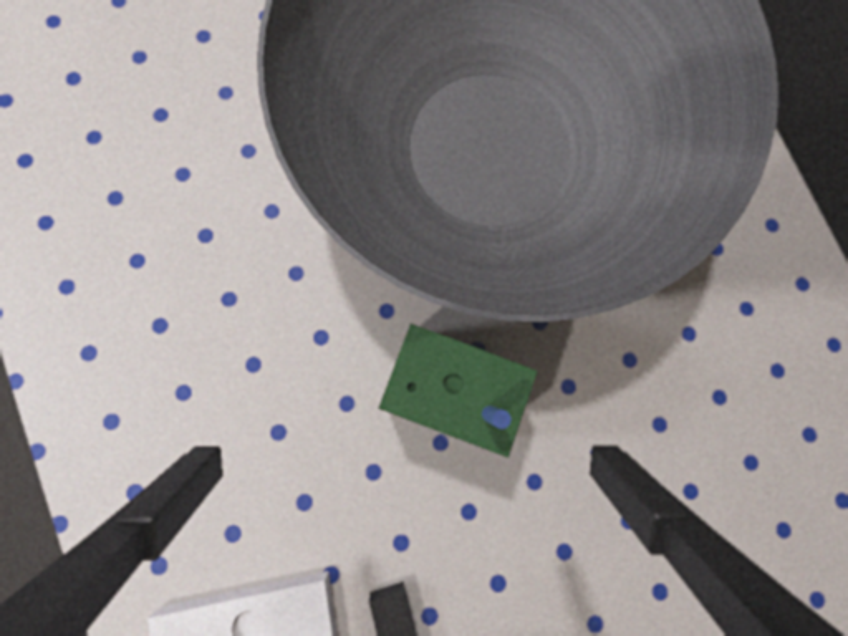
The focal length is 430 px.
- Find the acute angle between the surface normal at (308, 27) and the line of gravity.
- 58°
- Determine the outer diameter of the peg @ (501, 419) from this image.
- 0.7 centimeters
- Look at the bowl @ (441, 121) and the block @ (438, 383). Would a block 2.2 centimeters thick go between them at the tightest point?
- No
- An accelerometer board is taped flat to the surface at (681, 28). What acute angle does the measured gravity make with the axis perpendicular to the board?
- 55°
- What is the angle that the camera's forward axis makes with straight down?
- 8°
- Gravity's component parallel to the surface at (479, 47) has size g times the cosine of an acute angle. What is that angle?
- 53°
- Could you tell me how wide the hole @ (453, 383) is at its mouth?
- 0.9 centimeters
